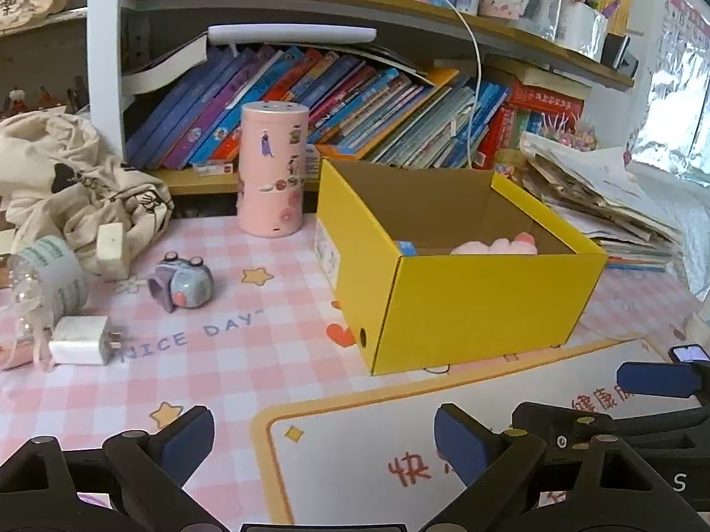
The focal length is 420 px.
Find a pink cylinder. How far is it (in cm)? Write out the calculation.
Position in the image: (271, 176)
Endpoints: (238, 168), (306, 171)
Apparent size = √((306 - 238)² + (171 - 168)²) = 68 px
Physical size ≈ 8.4 cm
Depth = focal length · physical size / apparent size = 420 · 8.4 / 68 = 51.9 cm
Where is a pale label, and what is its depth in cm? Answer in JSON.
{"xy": [49, 271], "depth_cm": 30.8}
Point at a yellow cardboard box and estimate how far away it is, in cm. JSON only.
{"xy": [482, 305], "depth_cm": 33.3}
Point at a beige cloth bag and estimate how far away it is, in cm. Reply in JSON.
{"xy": [61, 176], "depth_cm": 38.8}
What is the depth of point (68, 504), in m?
0.061
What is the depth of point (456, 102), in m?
0.638
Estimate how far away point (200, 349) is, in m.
0.357
